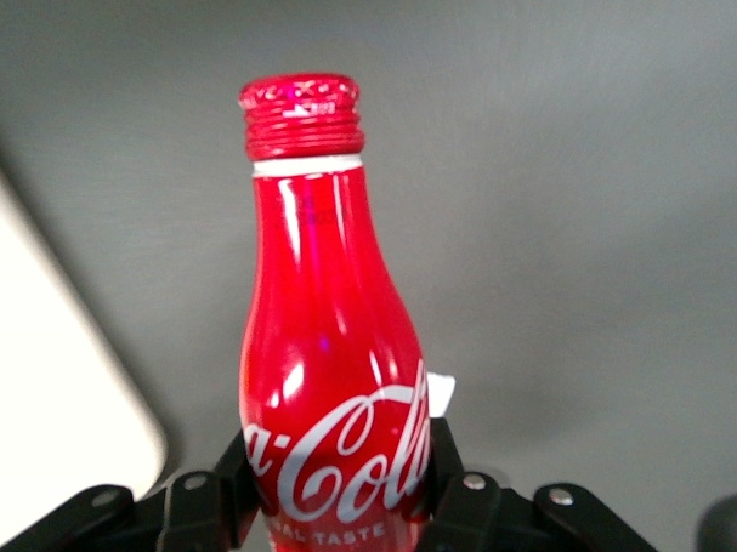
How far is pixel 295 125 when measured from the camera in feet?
0.344

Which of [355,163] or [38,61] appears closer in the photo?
[355,163]

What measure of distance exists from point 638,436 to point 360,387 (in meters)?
0.230

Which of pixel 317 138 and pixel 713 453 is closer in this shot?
pixel 317 138

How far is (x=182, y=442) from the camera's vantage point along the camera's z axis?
0.255 m

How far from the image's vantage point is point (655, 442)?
0.871 feet

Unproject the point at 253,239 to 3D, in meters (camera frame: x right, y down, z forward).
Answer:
(-0.056, -0.018, 0.227)

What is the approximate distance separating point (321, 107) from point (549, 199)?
0.167 m

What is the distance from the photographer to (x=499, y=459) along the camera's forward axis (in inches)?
10.61

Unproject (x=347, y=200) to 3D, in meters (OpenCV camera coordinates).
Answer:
(-0.005, -0.018, 0.111)

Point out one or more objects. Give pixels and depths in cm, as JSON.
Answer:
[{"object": "bottle", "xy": [329, 387], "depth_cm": 11.0}]

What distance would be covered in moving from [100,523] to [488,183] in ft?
0.665

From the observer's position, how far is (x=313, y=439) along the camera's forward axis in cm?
11.2

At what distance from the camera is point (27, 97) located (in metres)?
0.214

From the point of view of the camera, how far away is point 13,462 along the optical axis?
24.2cm

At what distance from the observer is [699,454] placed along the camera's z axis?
266 mm

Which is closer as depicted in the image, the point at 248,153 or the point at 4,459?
the point at 248,153
